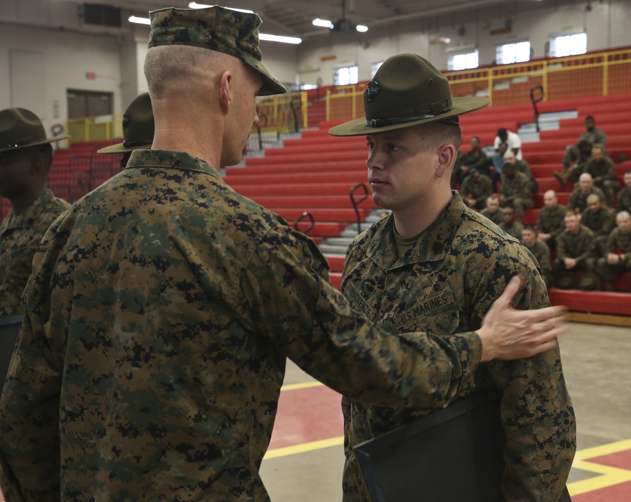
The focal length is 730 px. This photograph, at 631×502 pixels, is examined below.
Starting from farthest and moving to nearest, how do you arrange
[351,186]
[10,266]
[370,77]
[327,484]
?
[370,77] > [351,186] > [327,484] > [10,266]

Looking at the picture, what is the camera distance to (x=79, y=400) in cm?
136

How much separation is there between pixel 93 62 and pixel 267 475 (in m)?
22.3

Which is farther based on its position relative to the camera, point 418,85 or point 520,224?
point 520,224

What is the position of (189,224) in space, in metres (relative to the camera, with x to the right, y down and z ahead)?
(-0.22, -0.05, 1.30)

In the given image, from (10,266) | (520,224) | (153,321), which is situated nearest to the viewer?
(153,321)

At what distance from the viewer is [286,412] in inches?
201

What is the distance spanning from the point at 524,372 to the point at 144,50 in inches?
928

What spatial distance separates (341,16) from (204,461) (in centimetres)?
2428

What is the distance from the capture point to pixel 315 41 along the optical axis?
2786 centimetres

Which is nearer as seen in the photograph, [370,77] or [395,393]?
[395,393]

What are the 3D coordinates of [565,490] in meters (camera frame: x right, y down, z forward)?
(0.62, 0.60, 1.82)

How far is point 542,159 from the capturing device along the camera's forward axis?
12547 millimetres

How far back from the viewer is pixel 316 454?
426 cm

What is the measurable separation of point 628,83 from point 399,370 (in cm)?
1686

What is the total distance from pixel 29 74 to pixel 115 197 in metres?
23.4

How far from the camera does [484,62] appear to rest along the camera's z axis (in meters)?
23.5

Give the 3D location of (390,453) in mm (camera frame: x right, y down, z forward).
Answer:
(152, 407, 1470)

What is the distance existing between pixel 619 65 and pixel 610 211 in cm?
886

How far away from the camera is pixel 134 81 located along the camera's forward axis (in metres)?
24.0

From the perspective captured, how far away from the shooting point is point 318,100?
24109 mm

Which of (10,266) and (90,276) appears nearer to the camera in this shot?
(90,276)

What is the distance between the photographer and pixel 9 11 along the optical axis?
21.3 m
